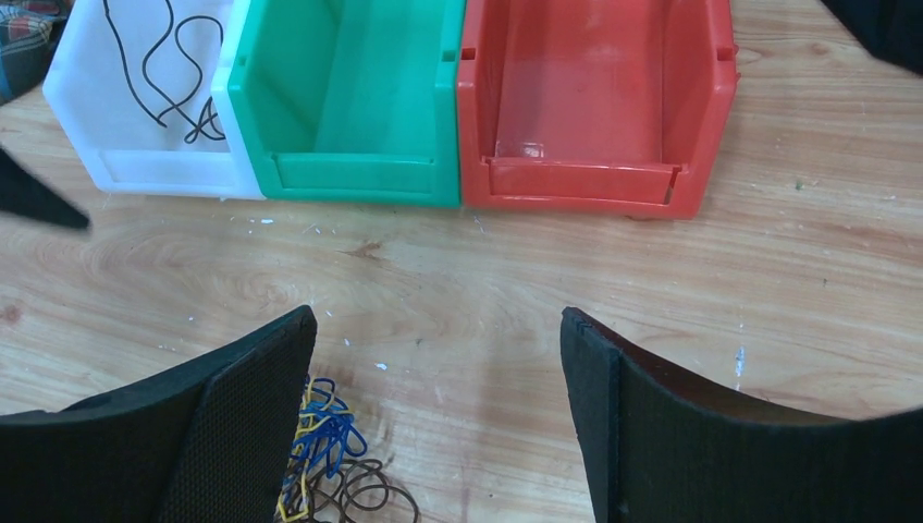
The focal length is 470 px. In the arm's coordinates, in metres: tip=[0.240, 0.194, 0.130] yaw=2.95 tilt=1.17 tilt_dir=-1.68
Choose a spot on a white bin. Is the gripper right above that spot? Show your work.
White bin: at (152, 169)
Where the gripper would land: (485, 355)
Error right in the image ~ -0.201 m
Error up in the image ~ 0.110 m
Image right, in the arm's axes = (cos(yaw), sin(yaw)) = (cos(2.95), sin(2.95)) = (-0.982, 0.190)
Image up, in the arm's axes = (-sin(yaw), cos(yaw)) = (-0.190, -0.982)
Move = error right * image right + error up * image up = -0.201 * (-0.982, 0.190) + 0.110 * (-0.190, -0.982) = (0.176, -0.146) m
Goal = tip + move = (0.240, 0.194) + (0.176, -0.146) = (0.416, 0.048) m
Distance to move = sqrt(0.176**2 + (-0.146)**2) = 0.229 m
Lined up (within 0.02 m)? 0.229 >= 0.02, so no
